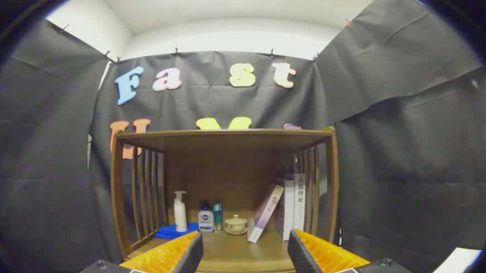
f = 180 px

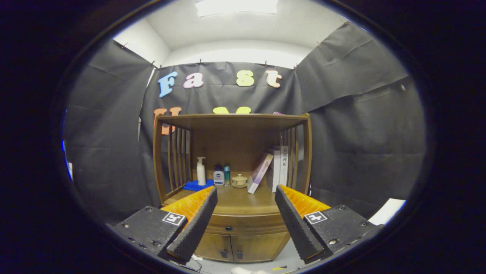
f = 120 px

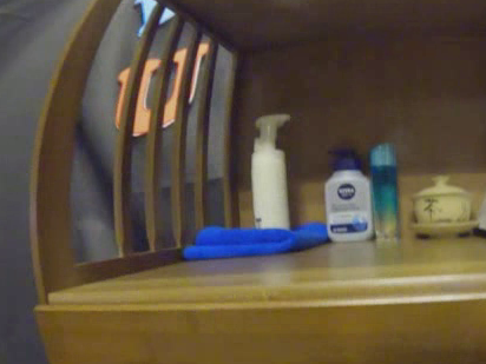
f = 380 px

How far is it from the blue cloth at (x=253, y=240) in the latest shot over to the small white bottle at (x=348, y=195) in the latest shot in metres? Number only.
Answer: 0.151
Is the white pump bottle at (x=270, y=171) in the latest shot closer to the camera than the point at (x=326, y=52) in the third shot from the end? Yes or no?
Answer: yes
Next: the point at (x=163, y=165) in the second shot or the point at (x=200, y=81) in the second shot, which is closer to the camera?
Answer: point at (x=163, y=165) in the second shot
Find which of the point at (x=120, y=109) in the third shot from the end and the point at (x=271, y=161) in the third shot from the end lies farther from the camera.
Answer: point at (x=120, y=109) in the third shot from the end
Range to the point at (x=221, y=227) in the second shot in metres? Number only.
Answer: 0.340
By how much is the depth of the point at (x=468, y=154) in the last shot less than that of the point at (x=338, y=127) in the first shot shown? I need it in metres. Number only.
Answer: 0.624
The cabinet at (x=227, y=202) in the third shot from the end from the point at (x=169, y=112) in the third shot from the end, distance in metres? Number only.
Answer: 0.800
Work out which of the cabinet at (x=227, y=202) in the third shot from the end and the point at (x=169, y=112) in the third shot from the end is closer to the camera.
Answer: cabinet at (x=227, y=202) in the third shot from the end
